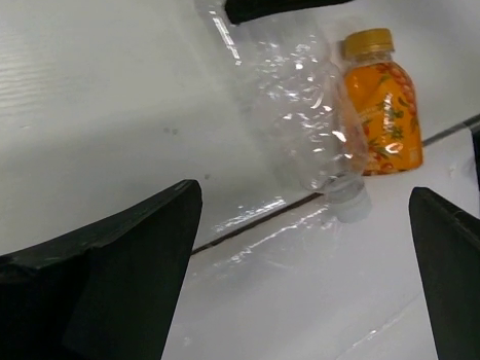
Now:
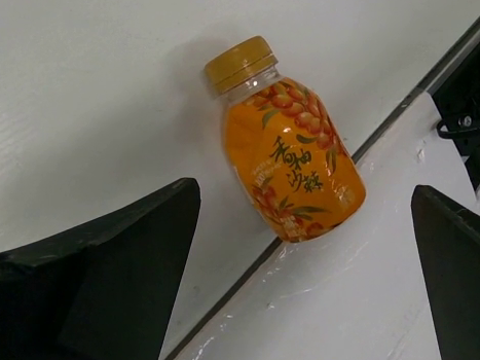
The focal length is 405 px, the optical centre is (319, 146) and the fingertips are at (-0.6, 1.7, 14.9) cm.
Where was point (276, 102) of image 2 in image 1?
[391, 71]
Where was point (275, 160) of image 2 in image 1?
[379, 109]
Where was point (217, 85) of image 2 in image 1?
[350, 51]
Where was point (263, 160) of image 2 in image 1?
[369, 107]
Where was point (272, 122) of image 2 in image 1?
[386, 83]
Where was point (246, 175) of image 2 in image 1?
[350, 115]
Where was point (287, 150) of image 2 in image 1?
[389, 104]
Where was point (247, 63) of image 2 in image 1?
[375, 42]
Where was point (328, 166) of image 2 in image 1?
[410, 127]
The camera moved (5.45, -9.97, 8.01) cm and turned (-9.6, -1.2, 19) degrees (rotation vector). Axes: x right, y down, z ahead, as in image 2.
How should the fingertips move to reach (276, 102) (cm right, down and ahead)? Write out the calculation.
Same point in image 1: (391, 71)
Lens distortion: small
Corrected for the turn = (391, 71) rotated by (9.6, 1.2, -19) degrees = (362, -24)
Parallax in y = -24 - 102 = -126 px
Pixels from centre = -24 - 146 = -170 px
Depth = (focal length * move down - pixels from centre * move ahead) / parallax = (405 * (-9.97) - (-170) * 8.01) / (-126) = (-4037.85 - (-1361.7)) / (-126) = -2676.15 / (-126) = 21.2 cm
Right of the camera = (x - centre x) * depth / focal length = (276 - 319) * 21.2 / 405 = -2.3 cm
Down from the camera = (y - centre y) * depth / focal length = (102 - 146) * 21.2 / 405 = -2.3 cm
Offset = (right, down, depth) - fingertips = (-2.3, -2.3, 21.2) - (-0.6, 1.7, 14.9) = (-1.7, -4.0, 6.3) cm
Between the fingers? no
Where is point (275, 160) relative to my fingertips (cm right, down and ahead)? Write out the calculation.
Same point in image 1: (379, 109)
Lens distortion: small
Corrected for the turn = (379, 109) rotated by (9.6, 1.2, -19) degrees = (362, 20)
Parallax in y = 20 - 160 = -140 px
Pixels from centre = 20 - 146 = -126 px
Depth = (focal length * move down - pixels from centre * move ahead) / parallax = (405 * (-9.97) - (-126) * 8.01) / (-140) = (-4037.85 - (-1009.26)) / (-140) = -3028.59 / (-140) = 21.6 cm
Right of the camera = (x - centre x) * depth / focal length = (275 - 319) * 21.6 / 405 = -2.3 cm
Down from the camera = (y - centre y) * depth / focal length = (160 - 146) * 21.6 / 405 = 0.7 cm
Offset = (right, down, depth) - fingertips = (-2.3, 0.7, 21.6) - (-0.6, 1.7, 14.9) = (-1.7, -1.0, 6.7) cm
Between the fingers? no
